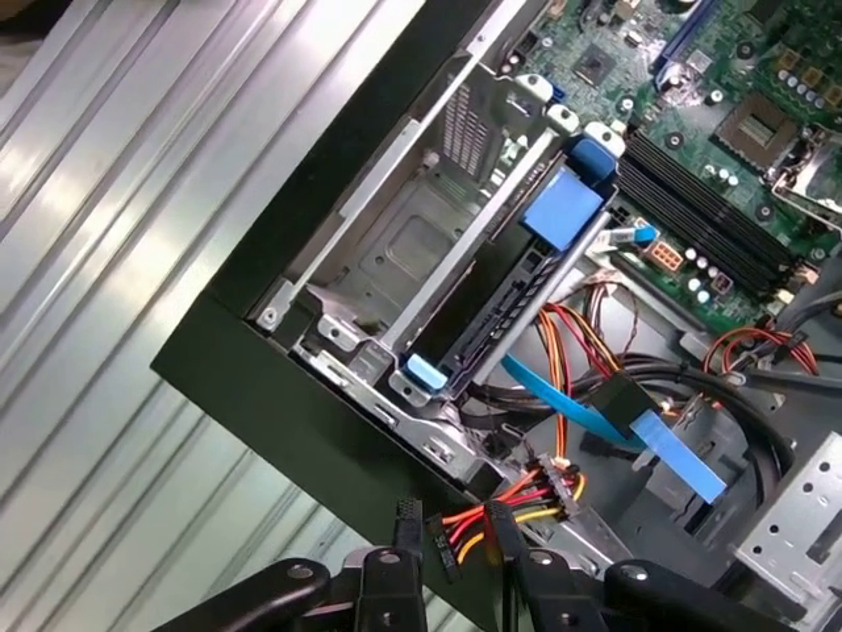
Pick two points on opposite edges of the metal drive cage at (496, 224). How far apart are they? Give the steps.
True size ≈ 13.8 cm
Endpoints: (359, 402), (578, 118)
Size in the image = √((578 - 359)² + (402 - 118)²) = 359 px
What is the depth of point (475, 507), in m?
0.188
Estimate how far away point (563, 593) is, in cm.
9.7
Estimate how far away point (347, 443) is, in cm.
19.1
